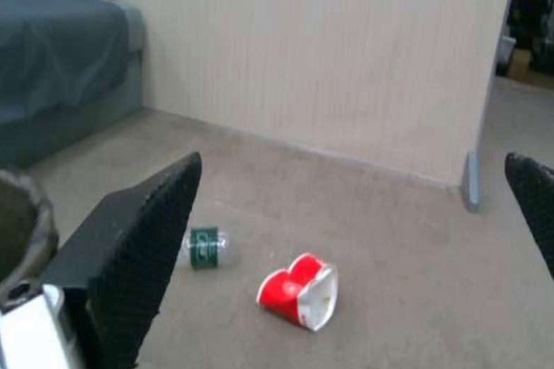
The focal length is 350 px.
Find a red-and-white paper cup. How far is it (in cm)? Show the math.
Pixel: (300, 294)
Endpoints: (272, 273), (334, 304)
Apparent span = √((334 - 272)² + (304 - 273)²) = 69 px
Physical span ≈ 12.6 cm
Distance from the camera = focal length · physical span / apparent span = 350 · 12.6 / 69 = 63.9 cm
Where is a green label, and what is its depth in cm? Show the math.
Pixel: (203, 237)
Endpoints: (189, 247), (217, 247)
Apparent span = 217 - 189 = 28 px
Physical span ≈ 5.4 cm
Distance from the camera = focal length · physical span / apparent span = 350 · 5.4 / 28 = 67.5 cm
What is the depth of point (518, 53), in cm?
374.3
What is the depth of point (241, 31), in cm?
124.5
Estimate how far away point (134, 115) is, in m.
1.303
